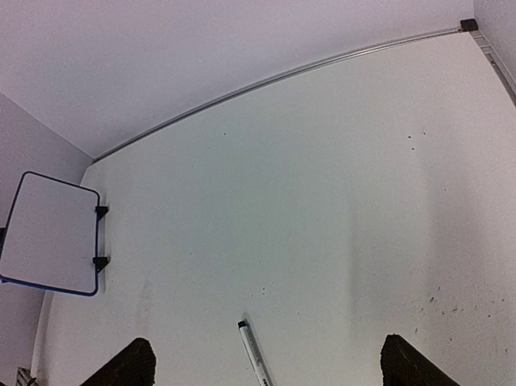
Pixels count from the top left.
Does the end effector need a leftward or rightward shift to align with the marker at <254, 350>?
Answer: left
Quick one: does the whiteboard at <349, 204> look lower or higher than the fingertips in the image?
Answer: Higher.
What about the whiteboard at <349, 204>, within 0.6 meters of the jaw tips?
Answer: Yes.
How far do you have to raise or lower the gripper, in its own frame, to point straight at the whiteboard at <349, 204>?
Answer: Down by 6.3 centimeters.
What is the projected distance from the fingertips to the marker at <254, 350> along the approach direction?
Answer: Approx. 14.7 centimeters.
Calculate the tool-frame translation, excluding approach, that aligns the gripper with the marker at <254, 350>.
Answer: Left by 1.8 centimeters, then down by 20.4 centimeters.
